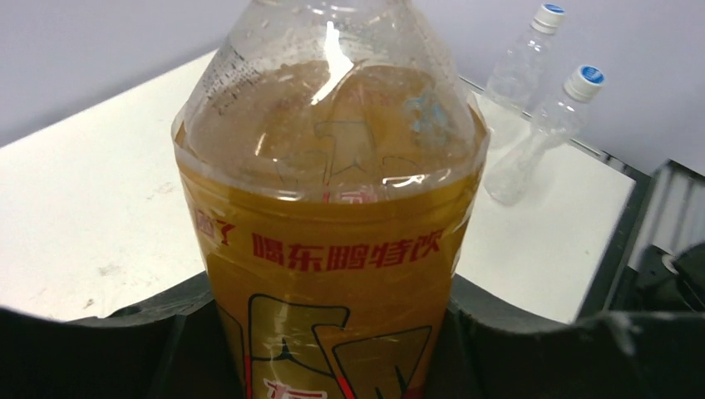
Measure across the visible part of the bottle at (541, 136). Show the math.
Actual size ≈ 21.0 cm
Opposite edges: (490, 195), (600, 71)
Size in the image = sqrt((600 - 490)^2 + (195 - 71)^2) = 166 px
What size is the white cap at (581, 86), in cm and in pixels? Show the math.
Actual size ≈ 3.7 cm
Opposite edges: (572, 97), (597, 69)
Size in the image = sqrt((597 - 572)^2 + (97 - 69)^2) = 38 px
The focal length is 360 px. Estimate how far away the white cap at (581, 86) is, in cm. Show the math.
Depth = focal length * actual size / size in the image = 360 * 3.7 / 38 = 35.1 cm
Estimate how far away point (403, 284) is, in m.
0.069
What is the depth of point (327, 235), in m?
0.059
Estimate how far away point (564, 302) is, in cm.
43.8
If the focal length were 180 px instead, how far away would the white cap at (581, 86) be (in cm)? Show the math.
Depth = focal length * actual size / size in the image = 180 * 3.7 / 38 = 17.5 cm
